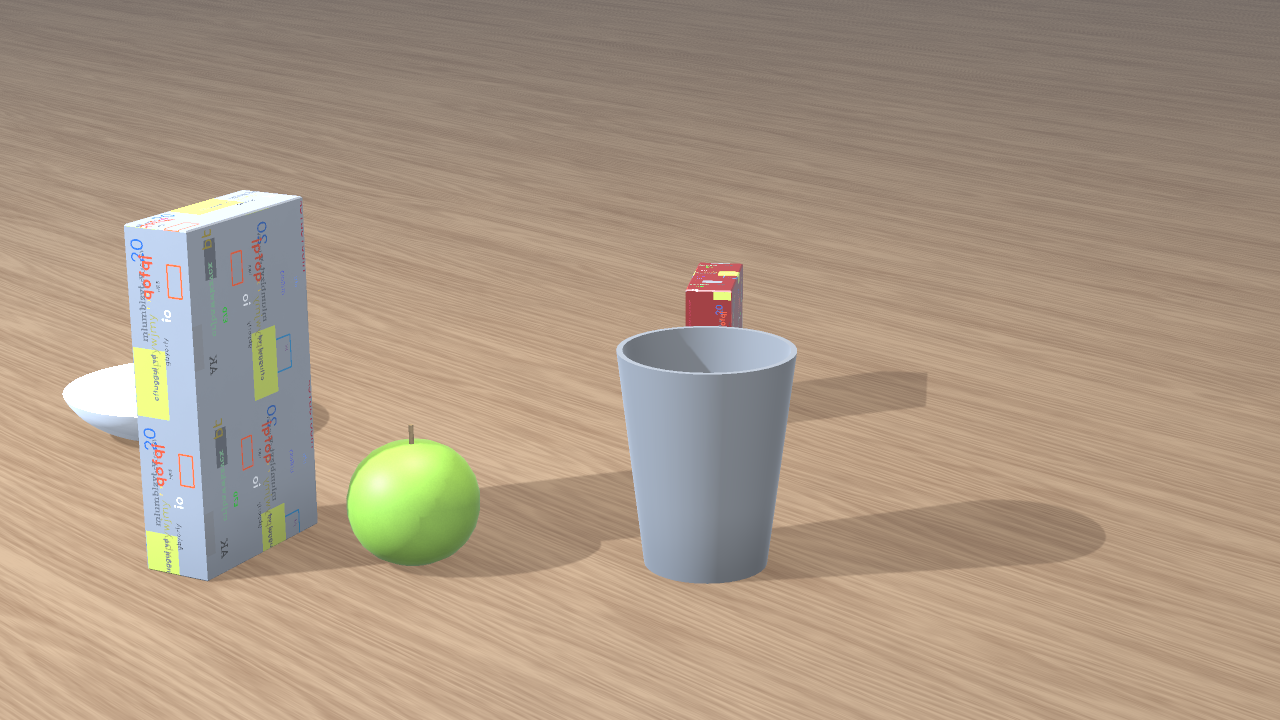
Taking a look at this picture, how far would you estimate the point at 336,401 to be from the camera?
1393mm

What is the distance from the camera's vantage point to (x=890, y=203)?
1.989 meters

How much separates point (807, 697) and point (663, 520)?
0.511 feet

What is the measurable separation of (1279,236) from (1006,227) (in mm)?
231

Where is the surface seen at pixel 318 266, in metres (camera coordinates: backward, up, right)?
(-1.755, 0.076, -0.261)

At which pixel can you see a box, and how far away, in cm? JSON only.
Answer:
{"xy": [222, 380], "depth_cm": 108.2}

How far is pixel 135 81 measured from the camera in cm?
273.5

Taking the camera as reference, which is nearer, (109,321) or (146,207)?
(109,321)

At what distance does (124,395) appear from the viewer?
1.367 m

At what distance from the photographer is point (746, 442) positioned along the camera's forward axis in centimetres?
106.2

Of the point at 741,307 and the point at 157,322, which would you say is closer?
the point at 157,322

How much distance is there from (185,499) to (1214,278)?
0.931 m

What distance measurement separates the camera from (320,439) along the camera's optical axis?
1316 mm

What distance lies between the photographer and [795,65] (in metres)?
2.850

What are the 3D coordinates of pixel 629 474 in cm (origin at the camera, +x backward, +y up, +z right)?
(-125.1, -6.6, -0.6)

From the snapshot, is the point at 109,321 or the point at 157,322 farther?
the point at 109,321

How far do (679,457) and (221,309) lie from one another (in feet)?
0.785

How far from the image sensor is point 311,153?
7.364 ft
